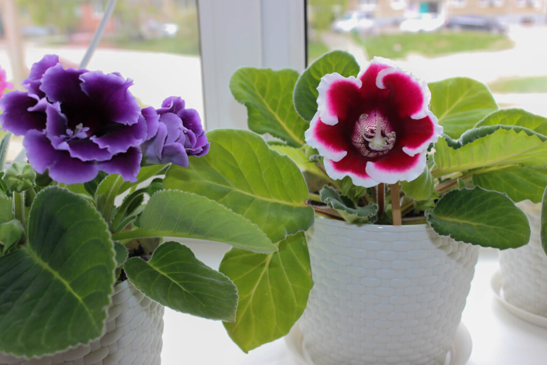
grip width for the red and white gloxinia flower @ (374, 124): 83 millimeters
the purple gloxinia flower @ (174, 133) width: 44 millimeters
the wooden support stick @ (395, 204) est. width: 7 millimeters
